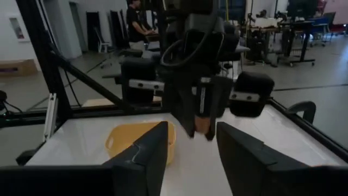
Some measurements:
### From the wrist camera, does the battery seen at (202, 111) show up left or right of the gripper?
right

### Is the battery seen at (202, 111) beyond where the jaws end up after a 0.7 inches advance along their pointing direction?
yes

